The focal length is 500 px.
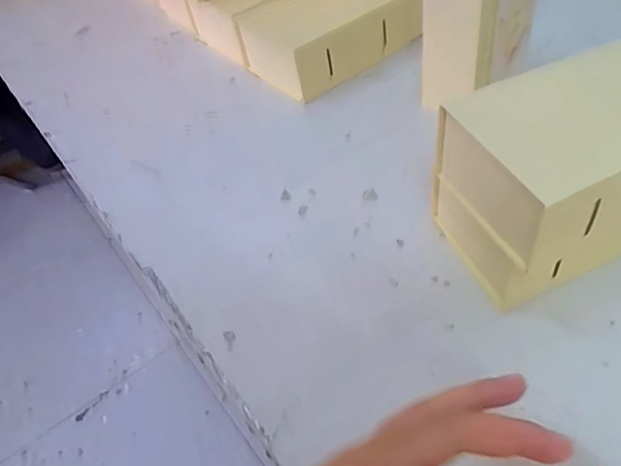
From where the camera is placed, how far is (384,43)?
55.7 centimetres

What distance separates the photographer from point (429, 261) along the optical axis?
36.9 cm

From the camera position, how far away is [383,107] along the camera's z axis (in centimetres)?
49.8

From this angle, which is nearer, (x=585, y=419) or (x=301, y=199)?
(x=585, y=419)

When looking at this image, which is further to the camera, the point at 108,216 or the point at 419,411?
the point at 108,216

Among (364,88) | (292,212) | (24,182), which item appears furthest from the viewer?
(24,182)

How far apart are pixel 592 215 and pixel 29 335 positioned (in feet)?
4.438

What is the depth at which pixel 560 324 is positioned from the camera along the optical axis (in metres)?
0.311

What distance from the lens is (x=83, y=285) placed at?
1.364m

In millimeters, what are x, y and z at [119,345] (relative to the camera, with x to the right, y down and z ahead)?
(-419, 255, 1235)

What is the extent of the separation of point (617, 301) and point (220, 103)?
0.419m

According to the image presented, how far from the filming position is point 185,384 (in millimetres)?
1167

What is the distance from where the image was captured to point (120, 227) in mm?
440

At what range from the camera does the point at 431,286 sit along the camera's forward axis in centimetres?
35.6

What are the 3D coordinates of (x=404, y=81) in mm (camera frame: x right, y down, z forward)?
(104, -164, 528)

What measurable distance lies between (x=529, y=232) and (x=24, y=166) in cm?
169.2

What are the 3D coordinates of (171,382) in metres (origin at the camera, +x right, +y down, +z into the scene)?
(-0.293, 0.328, 1.170)

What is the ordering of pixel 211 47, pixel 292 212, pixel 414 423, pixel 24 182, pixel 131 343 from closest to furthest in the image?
1. pixel 414 423
2. pixel 292 212
3. pixel 211 47
4. pixel 131 343
5. pixel 24 182

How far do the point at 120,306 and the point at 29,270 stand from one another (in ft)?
0.978

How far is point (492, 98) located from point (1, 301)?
140.1 centimetres

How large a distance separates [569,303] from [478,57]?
23.6cm

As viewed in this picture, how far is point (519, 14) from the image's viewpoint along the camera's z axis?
1.392 feet

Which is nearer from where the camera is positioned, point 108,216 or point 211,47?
point 108,216
